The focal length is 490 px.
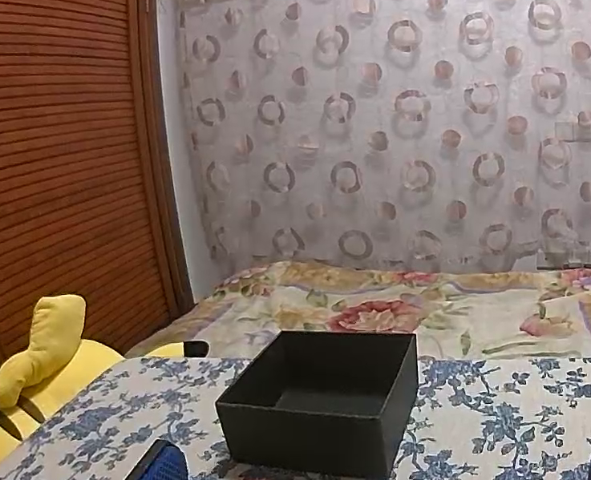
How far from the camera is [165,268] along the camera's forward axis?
155.1cm

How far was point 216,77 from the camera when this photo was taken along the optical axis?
7.699ft

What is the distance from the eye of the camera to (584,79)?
181.9cm

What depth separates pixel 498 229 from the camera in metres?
2.108

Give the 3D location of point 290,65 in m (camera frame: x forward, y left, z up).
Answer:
(2.232, 0.046, 0.821)

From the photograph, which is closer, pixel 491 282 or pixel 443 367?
pixel 443 367

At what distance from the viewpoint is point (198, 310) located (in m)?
1.472

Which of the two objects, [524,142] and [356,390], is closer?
[356,390]

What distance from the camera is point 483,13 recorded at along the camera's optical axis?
1.916m

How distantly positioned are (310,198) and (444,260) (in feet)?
2.277

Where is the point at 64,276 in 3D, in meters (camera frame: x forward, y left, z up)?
(1.122, 0.571, -0.070)

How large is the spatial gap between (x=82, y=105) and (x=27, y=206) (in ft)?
1.084

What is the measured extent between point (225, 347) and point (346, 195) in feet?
4.171

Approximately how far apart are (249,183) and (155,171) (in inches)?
36.79

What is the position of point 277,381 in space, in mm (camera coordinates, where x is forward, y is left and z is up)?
(440, 18, -128)

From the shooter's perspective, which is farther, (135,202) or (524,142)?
(524,142)

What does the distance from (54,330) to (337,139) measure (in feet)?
5.666

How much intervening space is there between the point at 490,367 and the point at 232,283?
1235 mm

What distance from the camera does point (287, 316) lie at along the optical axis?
4.525 ft

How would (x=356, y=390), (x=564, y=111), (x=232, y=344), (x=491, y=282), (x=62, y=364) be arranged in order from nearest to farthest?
1. (x=356, y=390)
2. (x=62, y=364)
3. (x=232, y=344)
4. (x=491, y=282)
5. (x=564, y=111)

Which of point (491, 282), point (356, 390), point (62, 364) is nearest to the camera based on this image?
point (356, 390)

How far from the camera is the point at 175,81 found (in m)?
2.410

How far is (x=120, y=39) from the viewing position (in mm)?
1336
